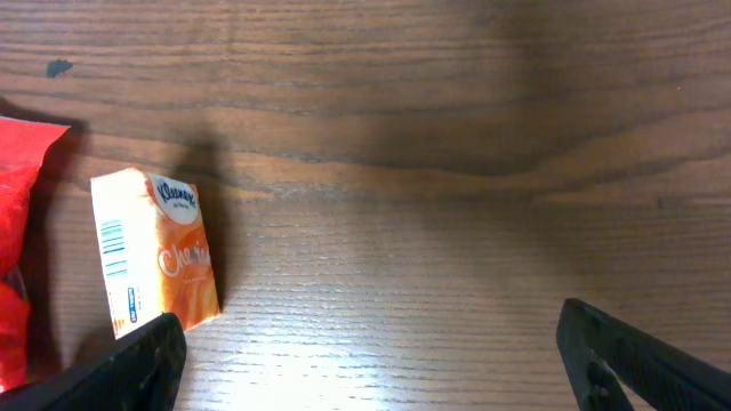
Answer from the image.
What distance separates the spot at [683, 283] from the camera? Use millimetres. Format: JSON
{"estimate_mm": 184}
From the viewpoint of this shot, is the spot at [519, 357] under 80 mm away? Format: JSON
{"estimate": false}
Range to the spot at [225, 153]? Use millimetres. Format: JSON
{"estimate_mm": 207}
